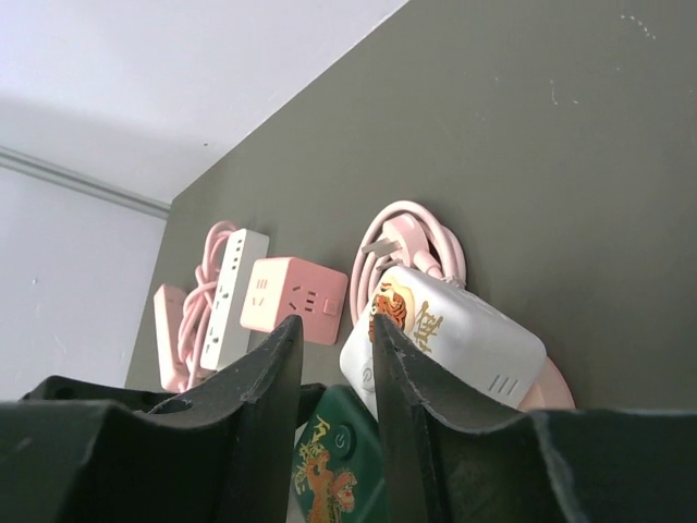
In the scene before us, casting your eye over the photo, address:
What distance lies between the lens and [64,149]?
0.79 meters

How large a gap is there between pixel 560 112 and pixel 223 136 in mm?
555

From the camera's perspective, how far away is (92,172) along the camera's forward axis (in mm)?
868

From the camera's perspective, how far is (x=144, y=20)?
18.46 inches

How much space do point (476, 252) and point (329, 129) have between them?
0.855 ft

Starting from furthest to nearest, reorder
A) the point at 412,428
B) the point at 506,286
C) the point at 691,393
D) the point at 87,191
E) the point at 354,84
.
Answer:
1. the point at 87,191
2. the point at 354,84
3. the point at 506,286
4. the point at 691,393
5. the point at 412,428

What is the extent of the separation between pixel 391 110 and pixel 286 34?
7.13 inches

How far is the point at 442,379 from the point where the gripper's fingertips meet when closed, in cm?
6.4

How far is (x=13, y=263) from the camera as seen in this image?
31.59 inches

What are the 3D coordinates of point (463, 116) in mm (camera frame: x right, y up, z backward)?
(82, 106, -304)

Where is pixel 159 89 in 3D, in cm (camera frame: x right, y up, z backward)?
(-26.1, 24.2, -58.5)

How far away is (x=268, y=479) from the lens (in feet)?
0.26

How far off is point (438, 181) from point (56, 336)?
84.9cm

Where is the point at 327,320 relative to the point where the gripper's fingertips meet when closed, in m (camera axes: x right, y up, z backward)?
(-0.013, -0.025, -0.195)

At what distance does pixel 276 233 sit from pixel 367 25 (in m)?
0.24

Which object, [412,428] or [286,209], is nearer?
[412,428]

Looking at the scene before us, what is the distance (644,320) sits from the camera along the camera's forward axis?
0.596 ft

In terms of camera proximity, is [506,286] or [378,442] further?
[506,286]

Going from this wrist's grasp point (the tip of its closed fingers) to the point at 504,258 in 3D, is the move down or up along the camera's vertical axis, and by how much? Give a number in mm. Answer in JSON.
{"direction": "up", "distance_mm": 24}

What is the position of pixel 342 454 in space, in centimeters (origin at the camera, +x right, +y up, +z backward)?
(-0.2, -7.9, -17.6)

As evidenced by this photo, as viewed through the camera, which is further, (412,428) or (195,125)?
(195,125)

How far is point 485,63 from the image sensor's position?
30.1 centimetres

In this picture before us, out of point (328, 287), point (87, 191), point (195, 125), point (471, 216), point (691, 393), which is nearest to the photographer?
point (691, 393)

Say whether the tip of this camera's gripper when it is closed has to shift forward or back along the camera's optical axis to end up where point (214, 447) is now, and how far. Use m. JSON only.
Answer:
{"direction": "back", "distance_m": 0.102}

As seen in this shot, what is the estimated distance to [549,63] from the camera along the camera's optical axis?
257mm

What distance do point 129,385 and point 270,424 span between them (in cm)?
86.5

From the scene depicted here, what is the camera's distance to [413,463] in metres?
0.07
